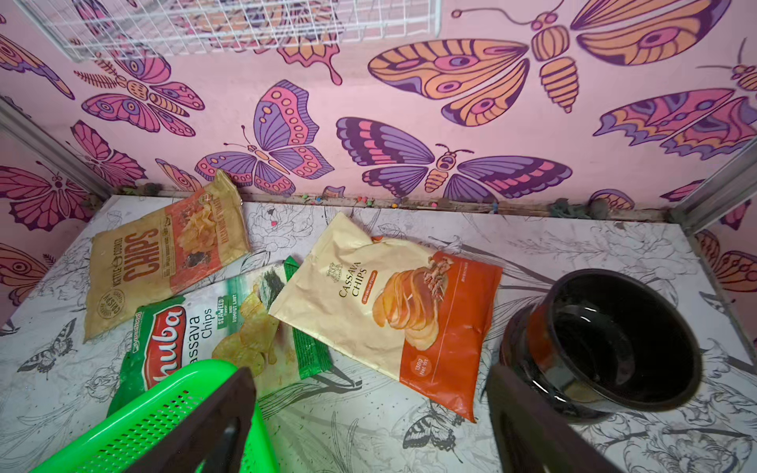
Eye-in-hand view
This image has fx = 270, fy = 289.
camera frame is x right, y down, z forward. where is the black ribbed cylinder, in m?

(0.202, 0.091, 0.232)

